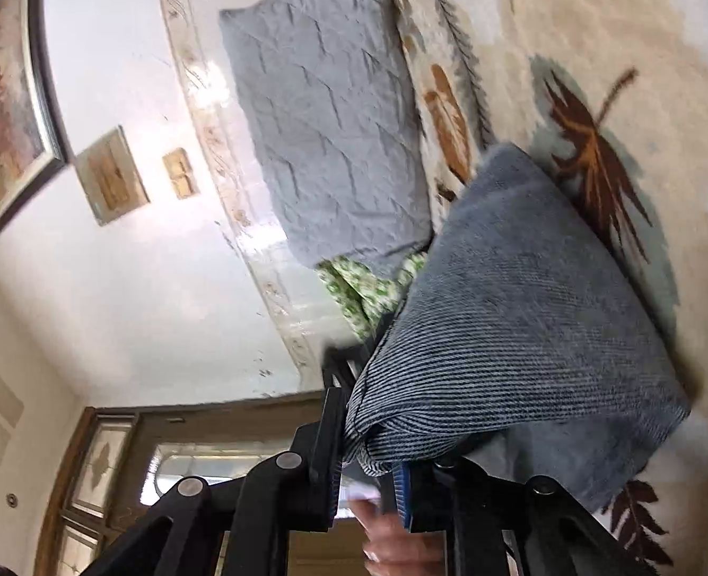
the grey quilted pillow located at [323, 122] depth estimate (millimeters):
540
